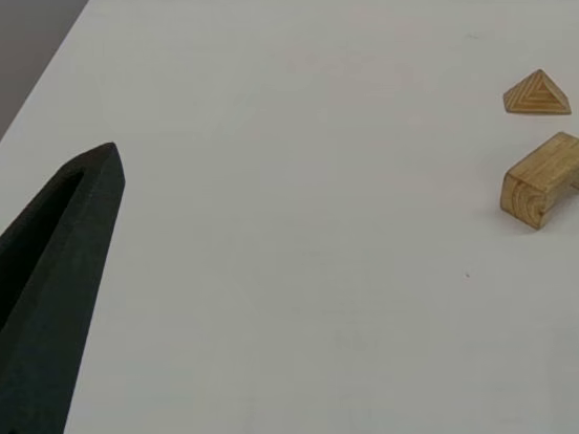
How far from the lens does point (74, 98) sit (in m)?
0.543

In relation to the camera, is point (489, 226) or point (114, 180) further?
point (489, 226)

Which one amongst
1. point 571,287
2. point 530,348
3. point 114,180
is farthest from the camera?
point 571,287

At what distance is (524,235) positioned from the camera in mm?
398

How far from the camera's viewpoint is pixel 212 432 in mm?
319

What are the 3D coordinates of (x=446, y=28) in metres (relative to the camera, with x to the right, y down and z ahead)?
(0.141, -0.169, 0.592)

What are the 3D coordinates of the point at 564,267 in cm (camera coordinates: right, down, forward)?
(15.7, 2.9, 37.6)

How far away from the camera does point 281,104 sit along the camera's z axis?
518 mm

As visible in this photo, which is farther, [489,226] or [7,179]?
[7,179]

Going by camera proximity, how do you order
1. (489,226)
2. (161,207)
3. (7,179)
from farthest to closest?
(7,179), (161,207), (489,226)

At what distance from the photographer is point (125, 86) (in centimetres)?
55.0

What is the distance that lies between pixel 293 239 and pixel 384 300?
71 mm

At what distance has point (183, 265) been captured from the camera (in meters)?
0.399

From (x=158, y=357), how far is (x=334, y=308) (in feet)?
0.309

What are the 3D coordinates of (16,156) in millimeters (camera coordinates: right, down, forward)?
(-192, -43, 489)

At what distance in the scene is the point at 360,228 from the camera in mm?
413

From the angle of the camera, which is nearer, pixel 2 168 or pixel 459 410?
pixel 459 410

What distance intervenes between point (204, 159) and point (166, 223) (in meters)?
0.065

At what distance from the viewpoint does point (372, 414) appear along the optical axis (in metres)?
0.319

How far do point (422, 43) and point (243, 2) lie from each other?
0.188 m

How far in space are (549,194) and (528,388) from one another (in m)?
0.120

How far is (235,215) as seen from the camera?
42.9cm

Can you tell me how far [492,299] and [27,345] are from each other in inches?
12.36
